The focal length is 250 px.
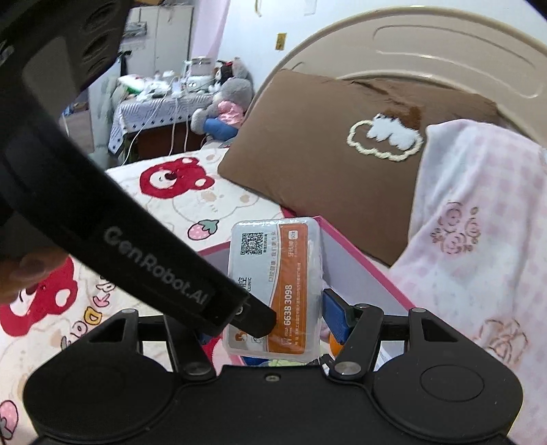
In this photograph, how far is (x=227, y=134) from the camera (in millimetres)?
1097

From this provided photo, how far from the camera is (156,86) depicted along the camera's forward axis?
1.212m

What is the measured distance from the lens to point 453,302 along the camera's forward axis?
0.255 m

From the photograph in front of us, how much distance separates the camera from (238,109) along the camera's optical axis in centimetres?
111.4

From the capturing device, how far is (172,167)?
745mm

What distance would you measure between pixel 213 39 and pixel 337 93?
59.48 inches

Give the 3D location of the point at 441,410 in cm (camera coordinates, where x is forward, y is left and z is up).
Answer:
(3.6, -3.6, -3.7)

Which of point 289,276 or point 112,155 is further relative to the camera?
point 112,155

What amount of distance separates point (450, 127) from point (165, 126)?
1.244m

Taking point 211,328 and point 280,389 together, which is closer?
point 280,389

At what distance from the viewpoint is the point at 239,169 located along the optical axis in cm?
66.7

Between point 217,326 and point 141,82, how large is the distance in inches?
70.23

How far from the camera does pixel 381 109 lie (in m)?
0.411

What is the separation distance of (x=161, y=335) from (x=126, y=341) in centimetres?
2.1

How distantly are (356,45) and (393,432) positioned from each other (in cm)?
71.7

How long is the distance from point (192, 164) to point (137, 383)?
0.800m

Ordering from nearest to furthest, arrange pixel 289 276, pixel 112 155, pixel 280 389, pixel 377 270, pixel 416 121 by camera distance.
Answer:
1. pixel 280 389
2. pixel 289 276
3. pixel 377 270
4. pixel 416 121
5. pixel 112 155

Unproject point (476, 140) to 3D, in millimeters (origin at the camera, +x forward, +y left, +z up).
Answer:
(247, -280, 133)

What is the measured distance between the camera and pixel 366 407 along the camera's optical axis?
43 mm

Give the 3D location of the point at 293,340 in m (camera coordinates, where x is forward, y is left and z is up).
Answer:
(0.124, -0.011, -0.054)

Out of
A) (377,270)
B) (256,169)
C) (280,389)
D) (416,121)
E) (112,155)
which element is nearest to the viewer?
(280,389)

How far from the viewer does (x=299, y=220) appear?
0.474 feet

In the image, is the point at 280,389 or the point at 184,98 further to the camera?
the point at 184,98
